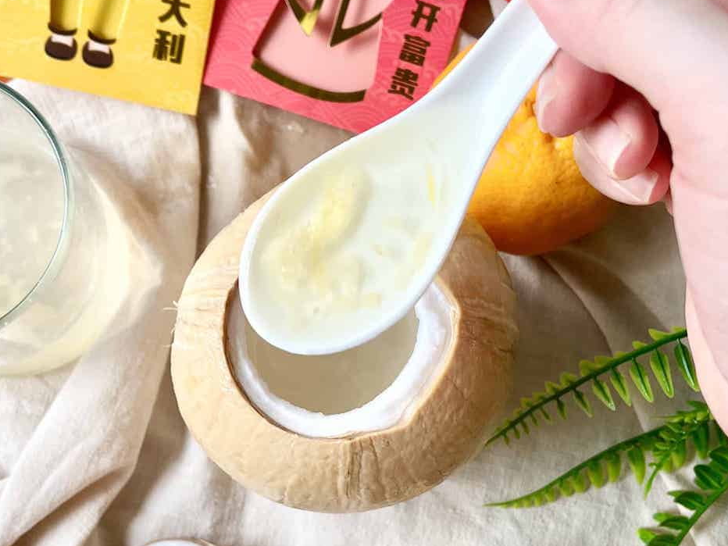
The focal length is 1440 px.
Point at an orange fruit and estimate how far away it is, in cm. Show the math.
Pixel: (533, 187)
Edges: (465, 51), (562, 244)
Apparent size = √((562 - 465)² + (244 - 51)²) = 216 px
Real size ≈ 6.8 cm
Distance = focal length · real size / apparent size = 1440 · 6.8 / 216 = 45.3 cm
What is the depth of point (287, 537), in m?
0.505
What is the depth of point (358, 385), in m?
0.469
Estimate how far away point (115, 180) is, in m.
0.507
